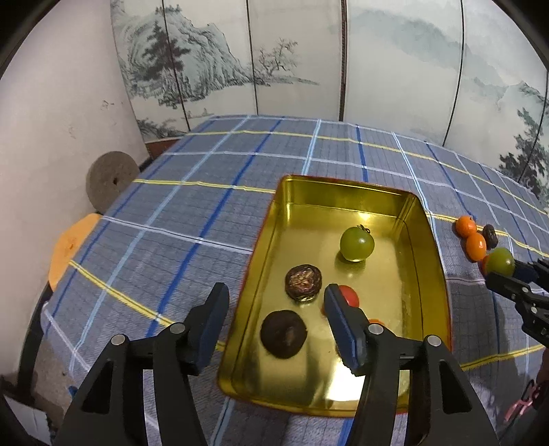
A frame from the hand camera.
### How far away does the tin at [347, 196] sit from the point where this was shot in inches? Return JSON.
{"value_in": 9.9}

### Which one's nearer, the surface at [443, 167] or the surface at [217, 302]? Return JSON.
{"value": "surface at [217, 302]"}

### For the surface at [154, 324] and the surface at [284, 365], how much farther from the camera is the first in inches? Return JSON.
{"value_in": 1.0}

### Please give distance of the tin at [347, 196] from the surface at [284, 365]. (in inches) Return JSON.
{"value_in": 8.0}

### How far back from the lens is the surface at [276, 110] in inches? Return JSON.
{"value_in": 36.9}

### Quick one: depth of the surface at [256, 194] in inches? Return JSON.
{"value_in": 11.9}

